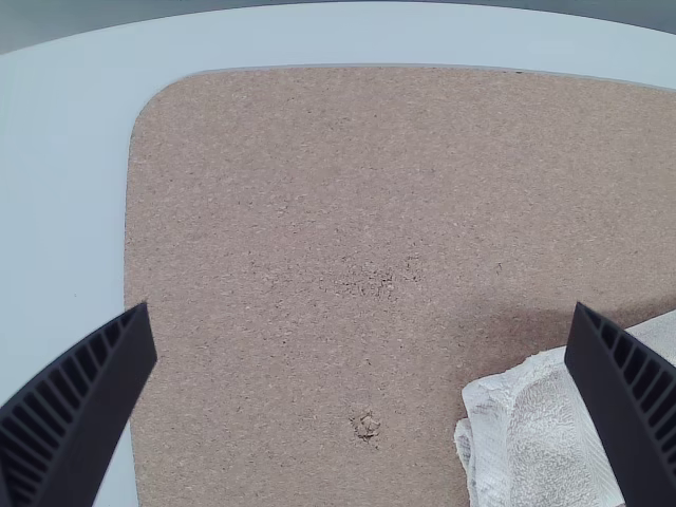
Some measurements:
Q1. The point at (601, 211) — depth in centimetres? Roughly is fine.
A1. 30 centimeters

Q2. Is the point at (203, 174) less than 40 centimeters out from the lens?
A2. yep

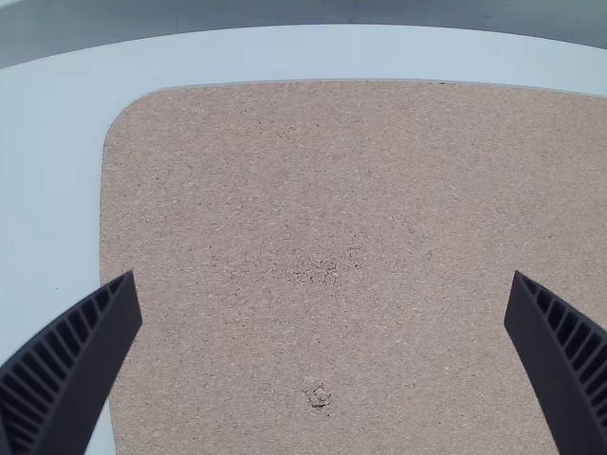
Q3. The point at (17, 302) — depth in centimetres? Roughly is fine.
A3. 27 centimeters

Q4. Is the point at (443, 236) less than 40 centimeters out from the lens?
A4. yep

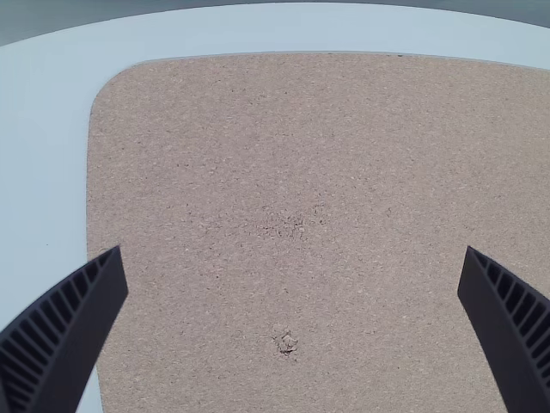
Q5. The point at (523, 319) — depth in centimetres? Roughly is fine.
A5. 10 centimeters

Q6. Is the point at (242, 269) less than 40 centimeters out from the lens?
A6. yep

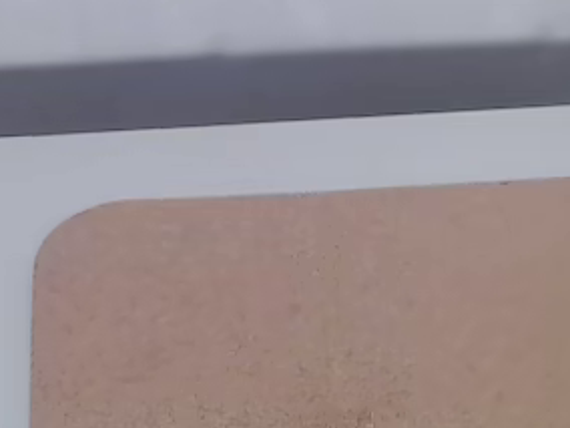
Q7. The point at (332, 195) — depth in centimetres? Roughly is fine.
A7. 51 centimeters

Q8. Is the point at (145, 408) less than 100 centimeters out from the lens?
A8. yep

